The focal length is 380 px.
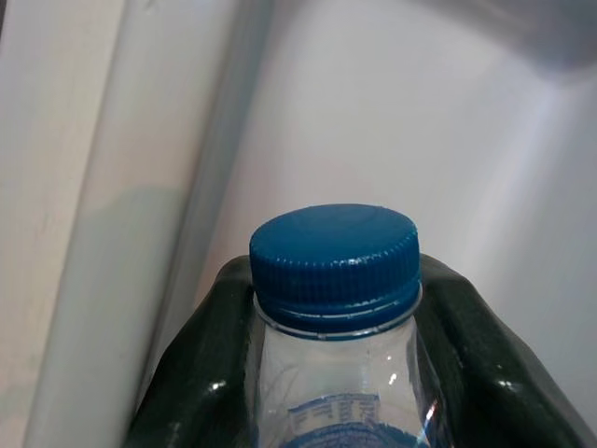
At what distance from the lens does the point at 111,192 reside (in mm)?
65

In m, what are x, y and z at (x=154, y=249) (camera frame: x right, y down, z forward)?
(-0.026, 0.004, 0.067)

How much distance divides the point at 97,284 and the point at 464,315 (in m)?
0.063

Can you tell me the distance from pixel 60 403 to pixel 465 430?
6.9cm

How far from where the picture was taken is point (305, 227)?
0.072m

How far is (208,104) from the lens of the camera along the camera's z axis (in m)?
0.069

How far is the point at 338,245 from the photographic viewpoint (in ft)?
0.204

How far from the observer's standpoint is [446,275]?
7.3cm

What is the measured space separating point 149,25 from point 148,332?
0.175 feet

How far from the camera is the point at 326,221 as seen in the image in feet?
0.240

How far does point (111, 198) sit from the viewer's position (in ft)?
0.212

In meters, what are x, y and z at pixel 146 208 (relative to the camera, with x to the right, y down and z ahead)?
(-0.027, -0.003, 0.066)

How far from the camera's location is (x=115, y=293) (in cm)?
6.6

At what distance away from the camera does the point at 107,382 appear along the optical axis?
2.64 inches

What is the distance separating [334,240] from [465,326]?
26mm

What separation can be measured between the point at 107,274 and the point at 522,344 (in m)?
0.071

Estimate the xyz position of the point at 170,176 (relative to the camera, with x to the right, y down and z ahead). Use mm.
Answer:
(-23, -9, 67)

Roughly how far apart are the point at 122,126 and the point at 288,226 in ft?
0.111
